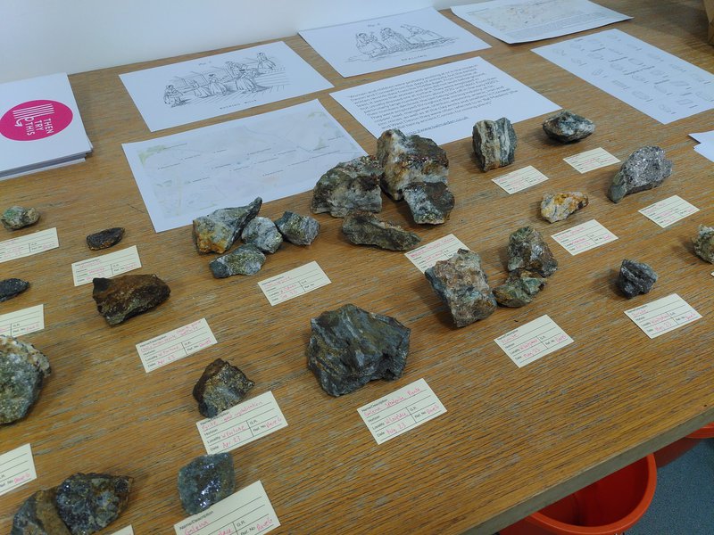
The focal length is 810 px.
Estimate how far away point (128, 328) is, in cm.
85.1
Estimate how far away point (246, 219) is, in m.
0.94
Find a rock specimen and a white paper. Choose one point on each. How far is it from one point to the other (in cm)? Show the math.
Rock specimen: at (355, 349), depth ≈ 79.1 cm
White paper: at (237, 161), depth ≈ 105.5 cm
Gap across the image ≈ 26.7 cm
Depth gap = 105.5 - 79.1 = 26.4 cm
Total distance = √(gap across the image² + depth gap²) = √(26.7² + 26.4²) = 37.5 cm
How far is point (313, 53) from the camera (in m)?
1.30
